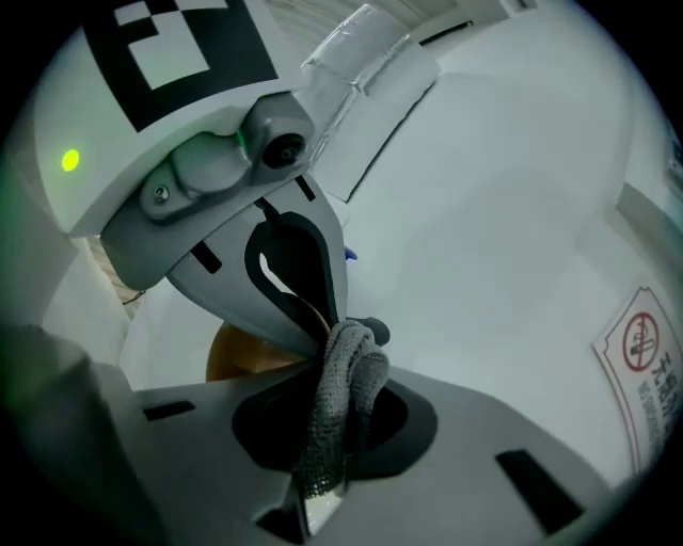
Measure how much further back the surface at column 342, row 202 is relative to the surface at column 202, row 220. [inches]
18.9in.
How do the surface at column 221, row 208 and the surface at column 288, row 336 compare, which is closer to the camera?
The surface at column 221, row 208.
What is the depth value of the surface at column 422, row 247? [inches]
11.5in.
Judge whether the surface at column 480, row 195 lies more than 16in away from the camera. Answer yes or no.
No.
